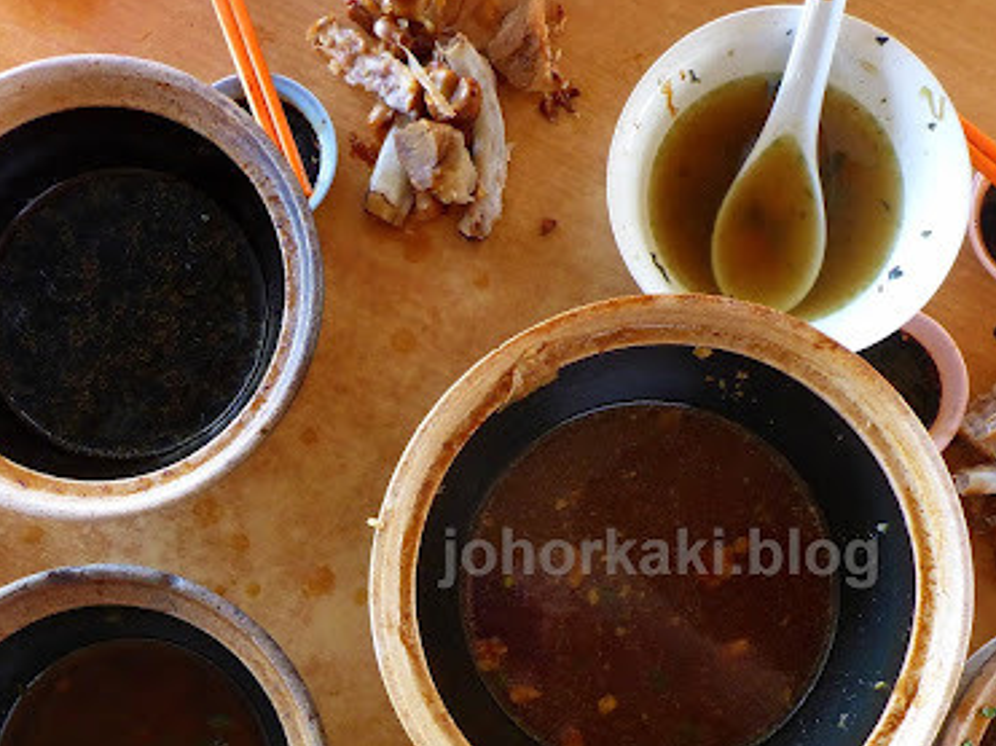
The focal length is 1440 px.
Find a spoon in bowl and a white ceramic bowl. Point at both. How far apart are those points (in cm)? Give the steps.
Spoon in bowl: pixel (785, 167), depth ≈ 53.1 cm
White ceramic bowl: pixel (865, 87), depth ≈ 51.9 cm
Gap across the image ≈ 3.6 cm
Depth gap = 53.1 − 51.9 = 1.2 cm
Distance = √(gap across the image² + depth gap²) = √(3.6² + 1.2²) = 3.8 cm
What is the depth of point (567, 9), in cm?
55.3
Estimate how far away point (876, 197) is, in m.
0.530
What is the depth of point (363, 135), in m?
0.555
